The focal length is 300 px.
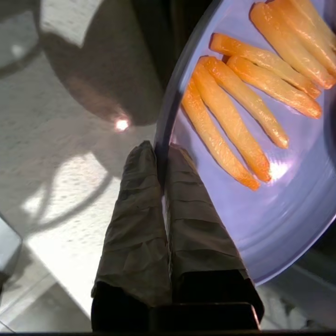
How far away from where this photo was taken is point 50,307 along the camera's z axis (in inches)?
51.72

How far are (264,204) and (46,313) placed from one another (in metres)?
1.400

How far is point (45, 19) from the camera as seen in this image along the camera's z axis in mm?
193

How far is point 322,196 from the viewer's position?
0.781 feet

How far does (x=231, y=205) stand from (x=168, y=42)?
0.133 m

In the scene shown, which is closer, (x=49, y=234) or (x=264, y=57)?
(x=264, y=57)

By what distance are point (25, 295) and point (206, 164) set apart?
132.4 centimetres

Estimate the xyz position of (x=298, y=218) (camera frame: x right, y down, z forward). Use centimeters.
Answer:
(9.5, 3.7, 23.5)

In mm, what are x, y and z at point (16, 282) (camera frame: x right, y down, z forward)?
(-618, 471, 1169)

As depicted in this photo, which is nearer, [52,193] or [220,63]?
[220,63]

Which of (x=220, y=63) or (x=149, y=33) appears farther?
(x=149, y=33)

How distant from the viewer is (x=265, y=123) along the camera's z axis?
0.632 feet

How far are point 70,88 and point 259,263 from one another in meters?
0.184

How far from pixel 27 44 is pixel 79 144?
0.084 meters

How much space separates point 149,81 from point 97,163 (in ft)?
0.278

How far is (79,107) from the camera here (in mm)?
231

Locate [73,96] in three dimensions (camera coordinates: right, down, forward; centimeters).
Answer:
(-7.2, -5.5, 22.5)

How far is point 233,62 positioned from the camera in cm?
16.9

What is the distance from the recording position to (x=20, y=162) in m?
0.211

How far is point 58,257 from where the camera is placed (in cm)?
26.3

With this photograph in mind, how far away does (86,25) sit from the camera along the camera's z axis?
0.701 feet
